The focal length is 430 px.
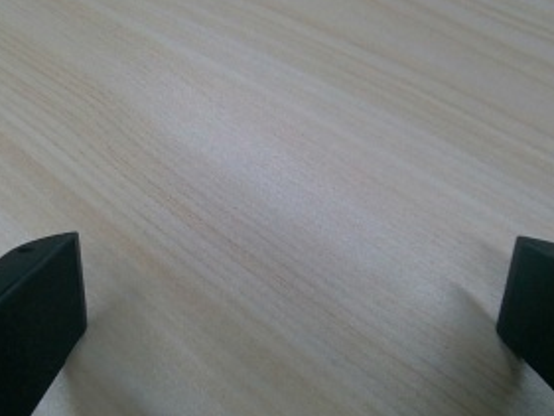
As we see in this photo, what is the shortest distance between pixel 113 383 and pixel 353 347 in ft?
0.172

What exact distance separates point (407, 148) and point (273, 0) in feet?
0.235

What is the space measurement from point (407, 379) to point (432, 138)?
66 mm

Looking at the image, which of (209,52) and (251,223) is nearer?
(251,223)

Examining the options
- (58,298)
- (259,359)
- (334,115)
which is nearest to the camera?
(58,298)

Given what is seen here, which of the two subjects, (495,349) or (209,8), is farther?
(209,8)

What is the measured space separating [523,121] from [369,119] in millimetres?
44

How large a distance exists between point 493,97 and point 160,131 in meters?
0.098

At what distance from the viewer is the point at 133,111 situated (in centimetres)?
12.2

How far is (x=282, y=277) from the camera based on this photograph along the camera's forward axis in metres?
0.101

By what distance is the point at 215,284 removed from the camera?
100 mm

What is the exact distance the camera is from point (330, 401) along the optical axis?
3.51 inches

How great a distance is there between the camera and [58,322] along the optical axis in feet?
0.221

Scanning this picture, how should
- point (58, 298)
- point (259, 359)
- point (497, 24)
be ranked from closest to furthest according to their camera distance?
point (58, 298) → point (259, 359) → point (497, 24)

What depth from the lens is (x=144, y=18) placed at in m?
0.141

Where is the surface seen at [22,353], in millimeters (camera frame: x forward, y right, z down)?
(58, -36, 21)

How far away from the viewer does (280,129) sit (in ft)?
0.400

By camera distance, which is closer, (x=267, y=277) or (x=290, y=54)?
(x=267, y=277)

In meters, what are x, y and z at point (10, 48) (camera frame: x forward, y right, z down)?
(0.132, -0.085, -0.051)

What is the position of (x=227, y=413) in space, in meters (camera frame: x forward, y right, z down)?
(0.087, -0.010, 0.042)

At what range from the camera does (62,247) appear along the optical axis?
6.8 centimetres

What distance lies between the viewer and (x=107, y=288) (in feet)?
0.320

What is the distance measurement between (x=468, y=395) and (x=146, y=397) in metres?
0.067
